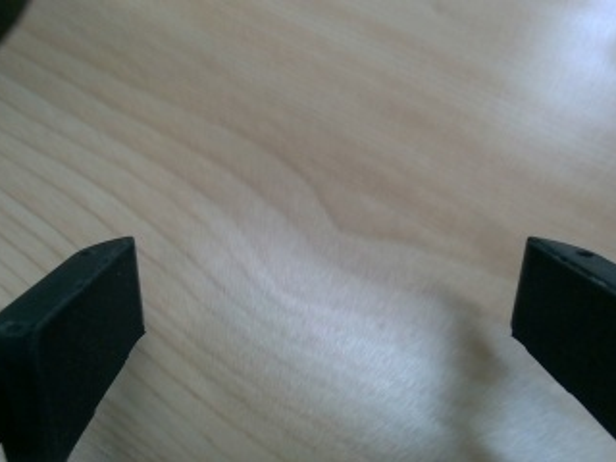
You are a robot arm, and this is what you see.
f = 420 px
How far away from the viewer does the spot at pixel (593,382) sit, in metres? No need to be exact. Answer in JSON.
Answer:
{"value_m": 0.08}
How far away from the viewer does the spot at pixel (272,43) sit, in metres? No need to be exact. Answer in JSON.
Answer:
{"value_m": 0.16}
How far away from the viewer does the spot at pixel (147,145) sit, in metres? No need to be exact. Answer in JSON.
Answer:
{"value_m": 0.14}
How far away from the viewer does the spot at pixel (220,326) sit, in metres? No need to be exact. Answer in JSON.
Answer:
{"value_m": 0.11}
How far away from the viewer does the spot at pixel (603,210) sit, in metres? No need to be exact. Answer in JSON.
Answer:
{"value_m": 0.13}
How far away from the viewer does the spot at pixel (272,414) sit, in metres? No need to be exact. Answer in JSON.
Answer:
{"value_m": 0.10}
